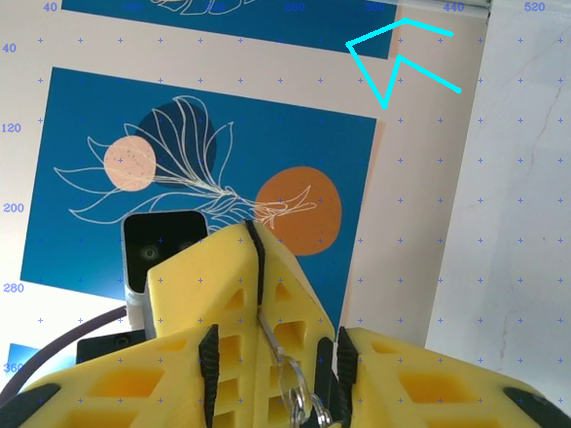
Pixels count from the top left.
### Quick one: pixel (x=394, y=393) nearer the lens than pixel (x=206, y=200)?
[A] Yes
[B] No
[A]

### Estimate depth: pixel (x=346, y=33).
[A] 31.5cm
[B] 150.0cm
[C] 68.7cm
[C]

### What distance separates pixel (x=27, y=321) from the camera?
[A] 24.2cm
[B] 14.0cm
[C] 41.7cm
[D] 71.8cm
[D]

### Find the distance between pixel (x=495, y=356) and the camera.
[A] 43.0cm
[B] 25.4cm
[A]

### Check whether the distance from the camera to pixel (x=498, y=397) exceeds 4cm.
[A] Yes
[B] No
[A]

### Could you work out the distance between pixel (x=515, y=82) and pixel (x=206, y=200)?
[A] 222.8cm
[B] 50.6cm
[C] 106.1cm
[B]

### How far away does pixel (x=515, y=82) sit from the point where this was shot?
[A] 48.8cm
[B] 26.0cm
[A]

